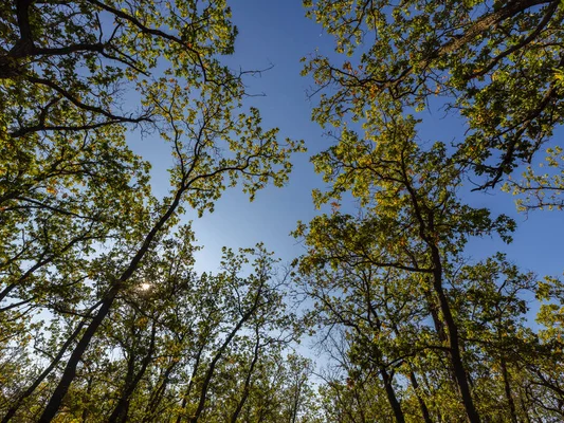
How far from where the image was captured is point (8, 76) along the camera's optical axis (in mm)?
4914

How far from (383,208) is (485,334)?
5.34 metres

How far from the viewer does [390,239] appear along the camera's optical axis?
10.6 meters

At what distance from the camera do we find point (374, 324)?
1501 centimetres

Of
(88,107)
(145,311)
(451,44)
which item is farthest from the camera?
(145,311)

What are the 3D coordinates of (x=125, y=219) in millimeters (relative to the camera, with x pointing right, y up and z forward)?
(-7549, -379, 12176)

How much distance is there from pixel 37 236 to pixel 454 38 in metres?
19.8

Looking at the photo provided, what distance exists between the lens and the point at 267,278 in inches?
808

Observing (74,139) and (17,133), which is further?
(74,139)

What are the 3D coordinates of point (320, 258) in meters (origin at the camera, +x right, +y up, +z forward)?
(1.51, -1.89, 10.43)

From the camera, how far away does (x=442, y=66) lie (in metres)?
6.13

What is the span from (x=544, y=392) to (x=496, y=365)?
1349cm

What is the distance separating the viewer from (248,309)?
64.7 ft

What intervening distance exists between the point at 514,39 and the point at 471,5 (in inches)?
45.4

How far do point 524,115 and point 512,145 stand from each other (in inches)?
43.5

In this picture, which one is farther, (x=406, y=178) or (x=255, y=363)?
(x=255, y=363)

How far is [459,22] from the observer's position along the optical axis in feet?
18.7

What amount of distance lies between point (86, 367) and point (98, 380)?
18.6 feet

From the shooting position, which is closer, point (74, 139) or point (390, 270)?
point (74, 139)

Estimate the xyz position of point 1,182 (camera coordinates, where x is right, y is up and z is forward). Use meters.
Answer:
(-8.71, 0.90, 7.73)

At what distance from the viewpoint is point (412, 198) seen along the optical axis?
9890 millimetres

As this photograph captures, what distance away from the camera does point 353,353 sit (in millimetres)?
8108

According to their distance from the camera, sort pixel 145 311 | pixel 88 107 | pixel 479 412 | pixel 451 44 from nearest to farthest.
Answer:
pixel 451 44, pixel 88 107, pixel 145 311, pixel 479 412
